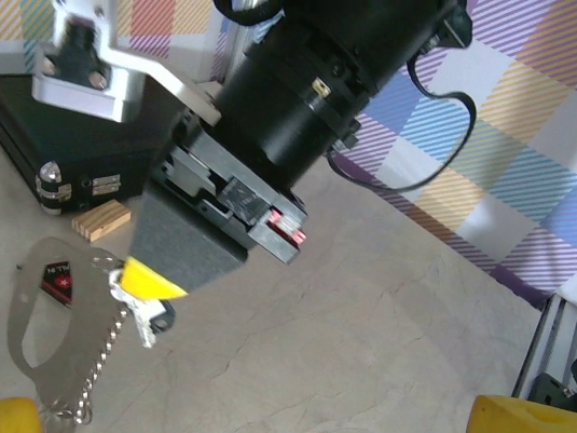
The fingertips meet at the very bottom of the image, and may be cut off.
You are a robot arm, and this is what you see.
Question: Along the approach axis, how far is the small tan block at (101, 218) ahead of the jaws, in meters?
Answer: That'd be 0.371 m.

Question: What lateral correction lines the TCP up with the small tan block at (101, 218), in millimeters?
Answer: 162 mm to the left or so.

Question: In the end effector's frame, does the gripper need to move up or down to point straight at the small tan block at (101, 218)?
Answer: To aim directly at the small tan block at (101, 218), the end effector must shift, in its own frame, down.

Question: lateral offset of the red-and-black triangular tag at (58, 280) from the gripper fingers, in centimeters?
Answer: For the red-and-black triangular tag at (58, 280): 18.1 cm to the left.

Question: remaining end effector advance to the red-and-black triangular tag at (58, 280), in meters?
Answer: About 0.284 m along the axis.

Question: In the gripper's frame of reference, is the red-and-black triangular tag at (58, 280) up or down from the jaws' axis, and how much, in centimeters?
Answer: The gripper's vertical error to the red-and-black triangular tag at (58, 280), expressed in its own frame, is 12.0 cm down.

